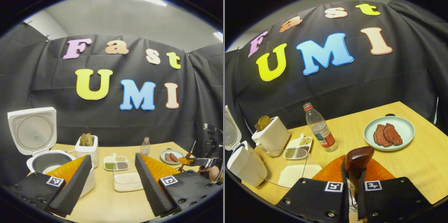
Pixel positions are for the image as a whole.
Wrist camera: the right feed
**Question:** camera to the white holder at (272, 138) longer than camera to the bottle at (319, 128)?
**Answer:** Yes

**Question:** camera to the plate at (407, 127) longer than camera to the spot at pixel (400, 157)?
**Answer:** Yes

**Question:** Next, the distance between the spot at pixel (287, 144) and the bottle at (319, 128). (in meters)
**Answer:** 0.346

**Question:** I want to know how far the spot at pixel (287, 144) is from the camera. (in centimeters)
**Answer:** 52.0

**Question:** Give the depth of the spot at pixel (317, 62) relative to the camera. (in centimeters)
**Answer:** 58.8

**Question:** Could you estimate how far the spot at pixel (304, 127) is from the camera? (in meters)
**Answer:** 0.666

